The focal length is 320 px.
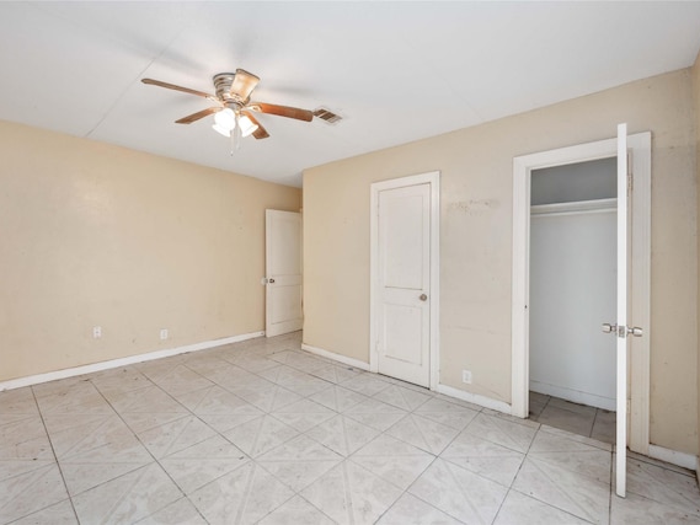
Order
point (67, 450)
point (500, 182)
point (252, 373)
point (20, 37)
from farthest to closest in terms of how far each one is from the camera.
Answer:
point (252, 373) → point (500, 182) → point (67, 450) → point (20, 37)

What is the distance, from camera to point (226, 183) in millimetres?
4538

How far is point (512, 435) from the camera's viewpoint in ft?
7.89

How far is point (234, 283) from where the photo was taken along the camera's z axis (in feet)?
15.4

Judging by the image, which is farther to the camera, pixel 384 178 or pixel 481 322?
pixel 384 178

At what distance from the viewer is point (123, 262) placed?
361cm

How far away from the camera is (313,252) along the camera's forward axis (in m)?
4.30

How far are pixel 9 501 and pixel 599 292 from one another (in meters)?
4.27

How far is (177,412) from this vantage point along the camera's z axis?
2.59 m

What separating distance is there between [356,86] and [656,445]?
10.2ft

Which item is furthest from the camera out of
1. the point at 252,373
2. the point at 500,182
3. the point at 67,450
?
the point at 252,373

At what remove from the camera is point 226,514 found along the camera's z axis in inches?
62.6

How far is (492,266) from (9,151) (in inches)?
179

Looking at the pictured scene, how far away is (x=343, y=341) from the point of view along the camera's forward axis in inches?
155

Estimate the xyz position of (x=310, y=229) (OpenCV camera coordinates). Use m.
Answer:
(-0.55, -0.45, 4.31)

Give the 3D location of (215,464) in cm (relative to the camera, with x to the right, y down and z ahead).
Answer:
(-85, 127, 197)

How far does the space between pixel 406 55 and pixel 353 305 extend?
2612mm

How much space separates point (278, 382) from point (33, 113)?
332cm

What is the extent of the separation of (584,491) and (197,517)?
209 cm

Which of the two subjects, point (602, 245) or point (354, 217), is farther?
point (354, 217)

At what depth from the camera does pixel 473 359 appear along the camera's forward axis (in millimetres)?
2941

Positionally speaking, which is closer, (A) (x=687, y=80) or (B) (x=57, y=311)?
(A) (x=687, y=80)

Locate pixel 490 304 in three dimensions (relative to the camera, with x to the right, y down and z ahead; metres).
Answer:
(1.21, 0.36, 2.85)
